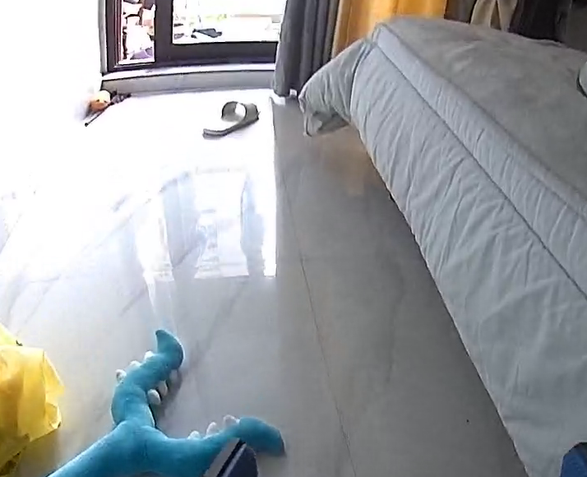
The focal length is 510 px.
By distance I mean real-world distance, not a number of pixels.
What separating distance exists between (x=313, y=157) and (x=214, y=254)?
20.63 inches

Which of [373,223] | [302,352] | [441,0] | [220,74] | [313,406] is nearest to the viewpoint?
[313,406]

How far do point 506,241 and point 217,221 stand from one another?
0.753 metres

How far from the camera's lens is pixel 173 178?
51.45 inches

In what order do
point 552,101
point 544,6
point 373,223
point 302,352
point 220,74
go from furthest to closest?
point 220,74, point 544,6, point 373,223, point 302,352, point 552,101

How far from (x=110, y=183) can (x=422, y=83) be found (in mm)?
865

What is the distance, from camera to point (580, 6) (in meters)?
1.808

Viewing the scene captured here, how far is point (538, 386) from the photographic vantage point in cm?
40.2

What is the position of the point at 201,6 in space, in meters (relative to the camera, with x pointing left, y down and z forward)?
(0.439, -1.008, 2.028)

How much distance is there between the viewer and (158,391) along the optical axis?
71.1 centimetres

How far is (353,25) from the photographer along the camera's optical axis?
173.9 cm

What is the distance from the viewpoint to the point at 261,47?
2.090 m

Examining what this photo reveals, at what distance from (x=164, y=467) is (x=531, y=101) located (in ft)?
2.142

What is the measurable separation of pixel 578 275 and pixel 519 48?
668 millimetres

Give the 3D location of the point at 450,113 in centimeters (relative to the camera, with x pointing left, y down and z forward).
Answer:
(-21.1, -17.8, 66.7)

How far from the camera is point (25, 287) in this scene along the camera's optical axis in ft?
3.054

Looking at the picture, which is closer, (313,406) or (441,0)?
(313,406)

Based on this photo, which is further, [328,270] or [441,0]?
[441,0]

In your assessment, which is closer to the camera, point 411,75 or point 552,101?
point 552,101

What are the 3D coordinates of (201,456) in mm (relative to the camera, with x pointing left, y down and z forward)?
(126, 266, 591)

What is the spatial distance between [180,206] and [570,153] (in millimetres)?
911

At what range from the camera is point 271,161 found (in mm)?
1398

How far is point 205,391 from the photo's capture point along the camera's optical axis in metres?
0.730
